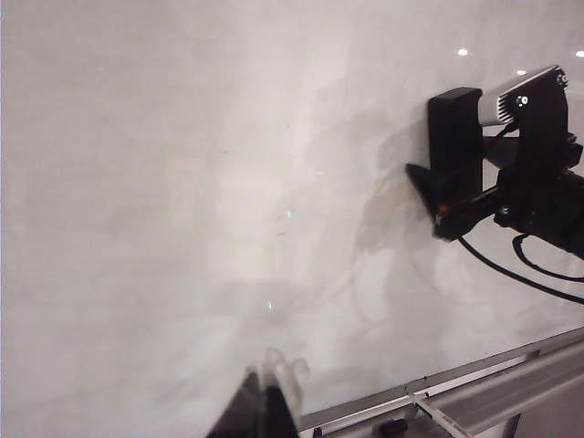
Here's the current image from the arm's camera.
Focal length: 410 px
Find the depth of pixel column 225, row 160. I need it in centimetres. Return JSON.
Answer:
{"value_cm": 31.0}
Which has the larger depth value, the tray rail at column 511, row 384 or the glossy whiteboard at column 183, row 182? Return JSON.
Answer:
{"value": "tray rail"}
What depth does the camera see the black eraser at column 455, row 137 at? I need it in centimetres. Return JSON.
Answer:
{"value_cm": 38.5}
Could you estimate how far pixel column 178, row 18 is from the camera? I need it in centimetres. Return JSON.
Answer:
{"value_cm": 26.2}
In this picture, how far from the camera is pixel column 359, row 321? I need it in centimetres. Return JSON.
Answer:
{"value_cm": 45.4}
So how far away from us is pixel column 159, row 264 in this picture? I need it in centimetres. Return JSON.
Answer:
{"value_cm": 31.1}
